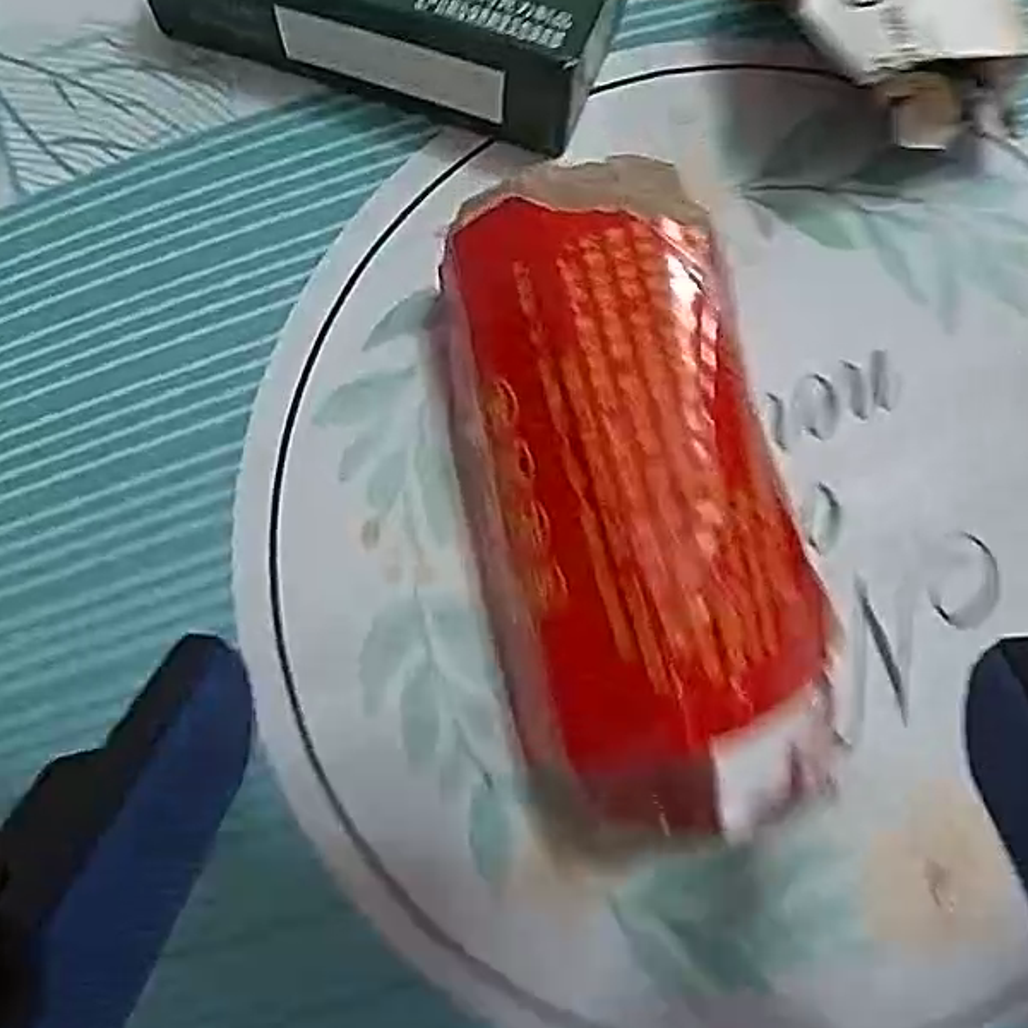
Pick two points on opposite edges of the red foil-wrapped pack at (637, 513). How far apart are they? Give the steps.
Physical span ≈ 10.0 cm
Opposite edges: (556, 167), (713, 839)
Span in the image = √((713 - 556)² + (839 - 167)²) = 690 px
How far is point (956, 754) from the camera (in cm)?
17.0
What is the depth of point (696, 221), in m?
0.16
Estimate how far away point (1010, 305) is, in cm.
19.7
